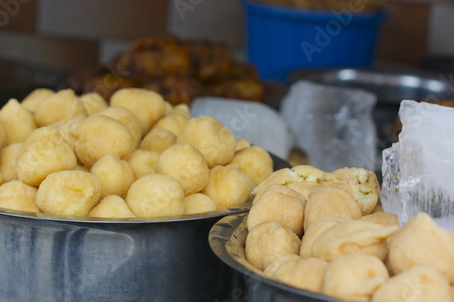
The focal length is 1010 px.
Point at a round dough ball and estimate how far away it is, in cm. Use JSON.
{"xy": [416, 290], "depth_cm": 67.8}
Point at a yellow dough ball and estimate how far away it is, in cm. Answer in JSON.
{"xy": [69, 193], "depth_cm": 86.0}
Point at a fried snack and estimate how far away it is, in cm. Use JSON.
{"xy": [352, 240], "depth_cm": 72.6}
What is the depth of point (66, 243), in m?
0.827
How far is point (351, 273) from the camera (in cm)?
69.1
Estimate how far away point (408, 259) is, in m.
0.708
